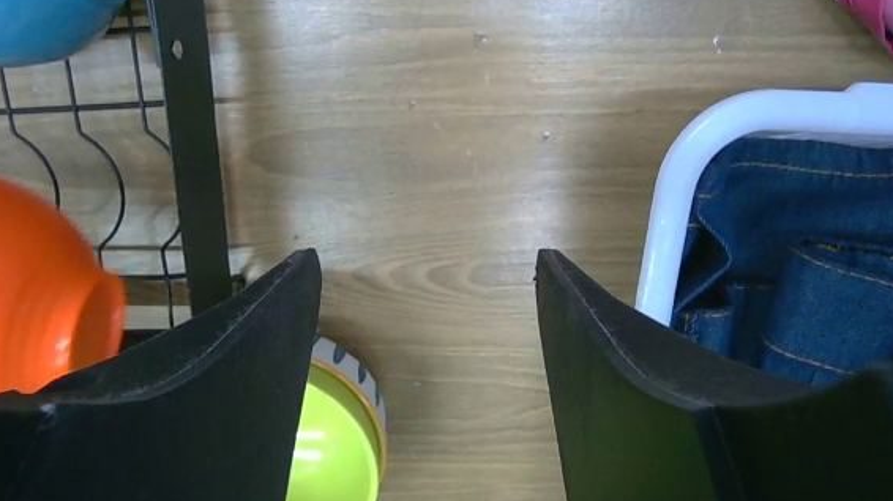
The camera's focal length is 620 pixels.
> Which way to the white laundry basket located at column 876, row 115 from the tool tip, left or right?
Right
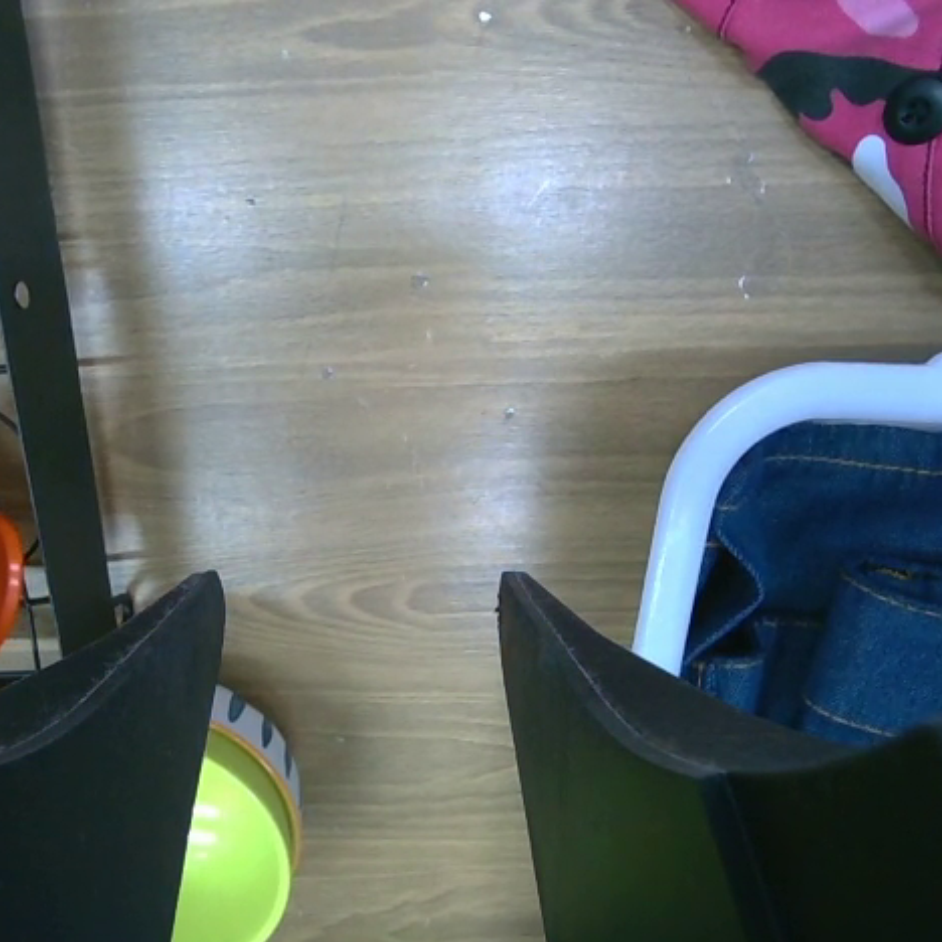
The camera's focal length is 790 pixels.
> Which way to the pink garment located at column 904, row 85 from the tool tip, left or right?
Right
